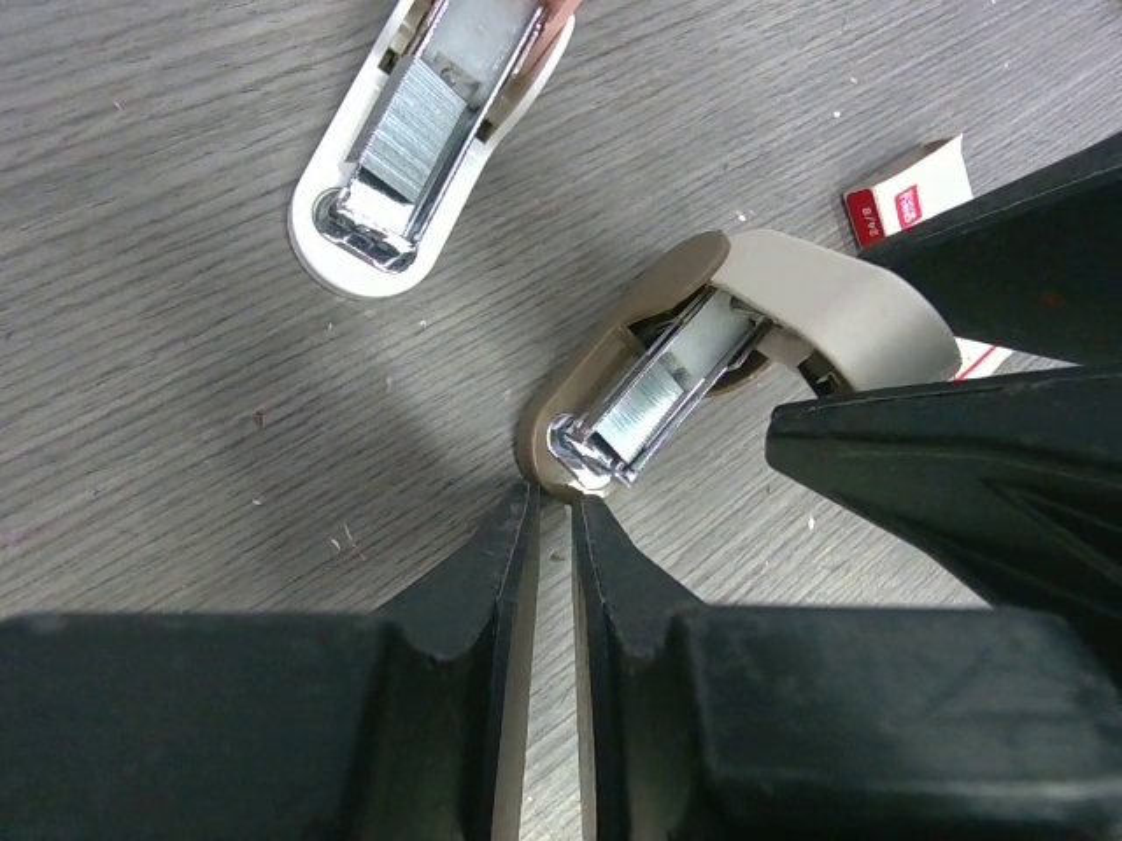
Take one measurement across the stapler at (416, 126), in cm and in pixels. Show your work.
Actual size ≈ 2.6 cm
Edges: (350, 88), (482, 164)
Size in pixels = √((482 - 350)² + (164 - 88)²) = 152 px
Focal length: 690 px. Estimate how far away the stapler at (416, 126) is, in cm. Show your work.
Depth = focal length · actual size / size in pixels = 690 · 2.6 / 152 = 11.8 cm
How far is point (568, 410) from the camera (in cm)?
14.6
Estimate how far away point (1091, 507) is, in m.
0.076
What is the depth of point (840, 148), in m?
0.186
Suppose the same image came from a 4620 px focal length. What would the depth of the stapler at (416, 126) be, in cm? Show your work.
Depth = focal length · actual size / size in pixels = 4620 · 2.6 / 152 = 79.0 cm
